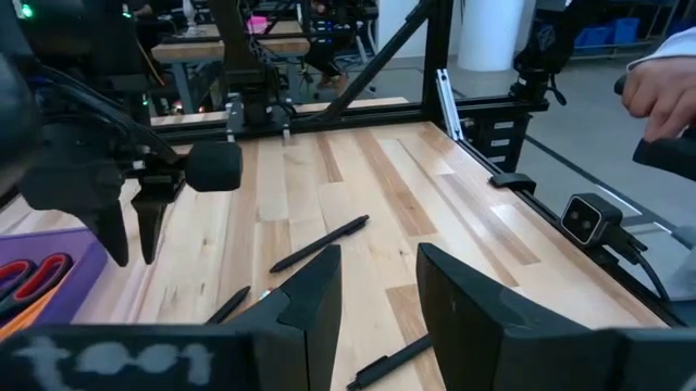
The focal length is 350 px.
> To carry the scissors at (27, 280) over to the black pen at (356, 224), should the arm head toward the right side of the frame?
Yes.
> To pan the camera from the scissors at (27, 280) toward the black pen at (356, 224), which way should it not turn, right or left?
Left.
